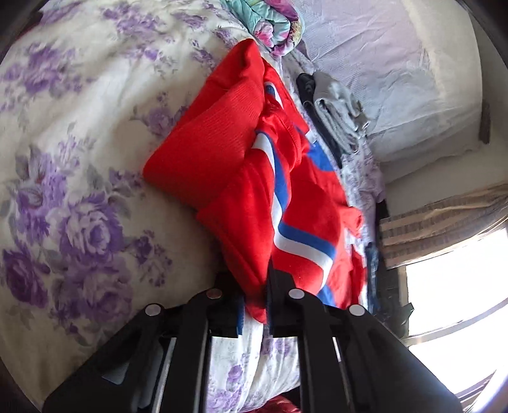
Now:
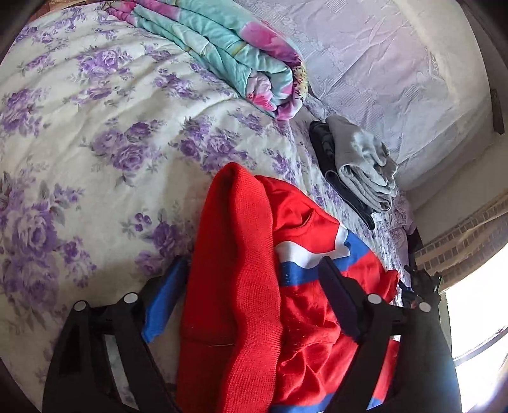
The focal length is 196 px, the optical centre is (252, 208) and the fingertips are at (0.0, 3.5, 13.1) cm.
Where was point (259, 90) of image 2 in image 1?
[264, 30]
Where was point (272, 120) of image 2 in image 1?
[269, 52]
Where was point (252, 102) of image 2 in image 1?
[257, 37]
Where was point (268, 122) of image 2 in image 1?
[265, 51]
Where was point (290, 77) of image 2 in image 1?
[288, 27]
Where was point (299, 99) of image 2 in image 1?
[292, 43]
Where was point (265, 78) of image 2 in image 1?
[269, 24]
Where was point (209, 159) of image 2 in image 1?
[229, 44]
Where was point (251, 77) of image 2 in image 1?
[260, 21]
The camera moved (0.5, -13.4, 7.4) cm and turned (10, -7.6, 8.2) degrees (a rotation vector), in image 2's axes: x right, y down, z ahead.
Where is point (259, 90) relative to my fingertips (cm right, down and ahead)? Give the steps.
Match in image 1: (264, 30)
Lens distortion: too large to triangulate
Estimated depth ≈ 24.7 cm
Right of the camera ≈ 1.0 cm
Down from the camera ≈ -17.2 cm
From the fingertips = (right, down, depth) - fingertips = (1.0, -17.2, 24.7) - (0.0, 3.5, 13.1) = (1.0, -20.7, 11.6) cm
Is that point where the fingertips would close? no
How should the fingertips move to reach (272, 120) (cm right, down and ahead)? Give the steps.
Match in image 1: (269, 52)
Lens distortion: too large to triangulate
Estimated depth ≈ 27.4 cm
Right of the camera ≈ 3.1 cm
Down from the camera ≈ -13.3 cm
From the fingertips = (right, down, depth) - fingertips = (3.1, -13.3, 27.4) - (0.0, 3.5, 13.1) = (3.1, -16.8, 14.3) cm
Is that point where the fingertips would close? no
